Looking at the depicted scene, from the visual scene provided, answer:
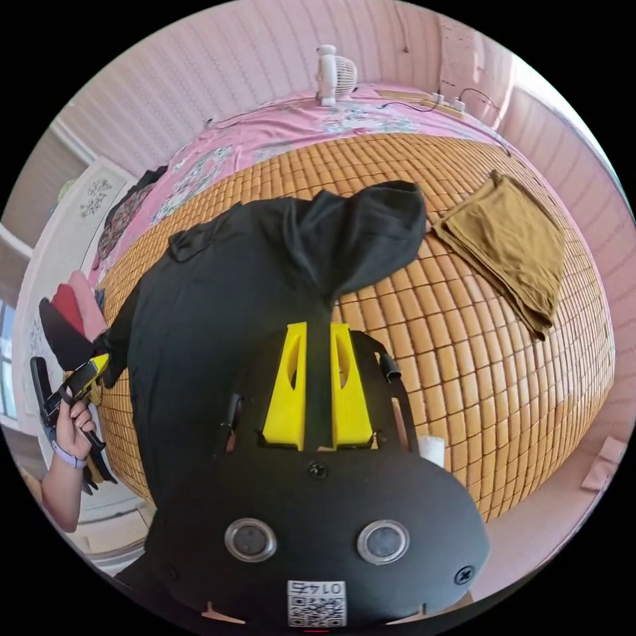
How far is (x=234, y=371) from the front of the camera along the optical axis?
0.238 m

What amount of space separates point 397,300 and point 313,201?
199 mm

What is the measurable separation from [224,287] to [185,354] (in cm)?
13.2

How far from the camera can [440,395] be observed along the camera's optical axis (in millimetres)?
178

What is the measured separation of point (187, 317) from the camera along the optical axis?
27.6 cm

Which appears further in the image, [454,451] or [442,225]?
[442,225]

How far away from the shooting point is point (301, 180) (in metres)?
0.305

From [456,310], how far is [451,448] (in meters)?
0.170

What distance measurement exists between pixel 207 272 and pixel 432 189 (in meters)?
0.431

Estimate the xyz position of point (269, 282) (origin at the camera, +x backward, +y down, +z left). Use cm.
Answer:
(-25.3, -5.8, 7.0)

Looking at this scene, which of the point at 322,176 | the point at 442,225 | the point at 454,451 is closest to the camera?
the point at 454,451

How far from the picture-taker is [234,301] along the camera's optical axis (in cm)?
26.1

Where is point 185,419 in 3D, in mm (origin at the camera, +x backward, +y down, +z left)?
(-236, 157, 221)

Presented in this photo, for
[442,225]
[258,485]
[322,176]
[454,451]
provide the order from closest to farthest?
[258,485] → [454,451] → [442,225] → [322,176]

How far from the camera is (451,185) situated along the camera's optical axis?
237 millimetres

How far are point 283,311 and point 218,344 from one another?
0.113 meters

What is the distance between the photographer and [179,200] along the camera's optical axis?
0.428 metres

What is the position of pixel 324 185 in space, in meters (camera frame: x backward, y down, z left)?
(-0.291, -0.255, -0.009)

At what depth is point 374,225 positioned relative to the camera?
0.728 feet

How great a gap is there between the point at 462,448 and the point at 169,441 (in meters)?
0.458

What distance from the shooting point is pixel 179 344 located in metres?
0.268

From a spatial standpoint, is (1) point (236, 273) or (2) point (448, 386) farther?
(1) point (236, 273)

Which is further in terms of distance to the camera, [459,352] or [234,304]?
[234,304]
